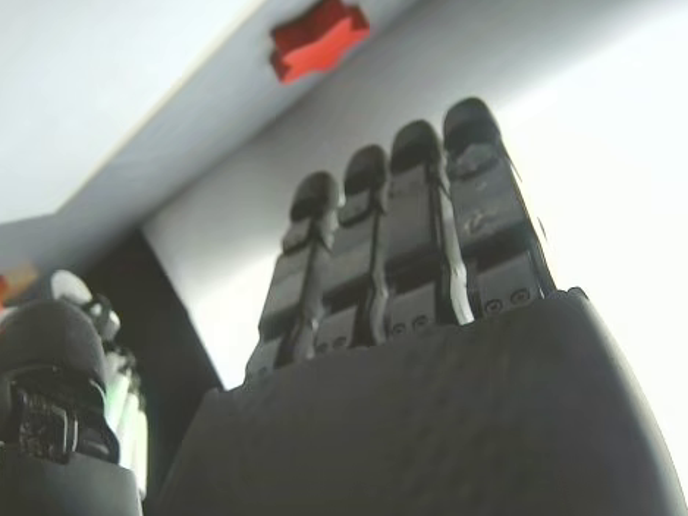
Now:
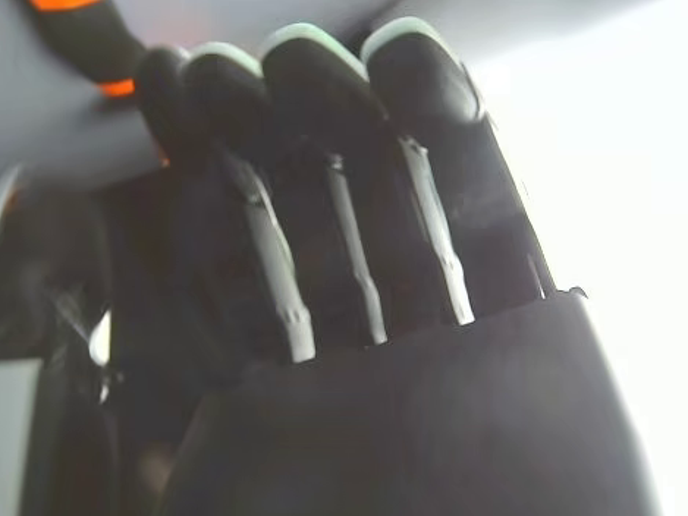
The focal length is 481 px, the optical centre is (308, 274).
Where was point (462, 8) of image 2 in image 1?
[202, 223]
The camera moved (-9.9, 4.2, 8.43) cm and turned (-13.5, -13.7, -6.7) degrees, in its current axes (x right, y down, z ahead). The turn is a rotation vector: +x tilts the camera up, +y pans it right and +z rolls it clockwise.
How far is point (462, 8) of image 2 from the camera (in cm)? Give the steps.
Same point in image 1: (202, 223)
Lens distortion: small
With the camera's turn undone = (202, 223) rotated by (13.5, 13.7, 6.7) degrees = (330, 100)
Parallax in x = 330 - 462 = -132 px
Pixels from centre = 330 - 308 = 22 px
Depth = (focal length × move right - pixels from centre × move ahead) / parallax = (481 × (-9.9) - 22 × 8.43) / (-132) = (-4761.9 - 185.46) / (-132) = -4947.36 / (-132) = 37.5 cm
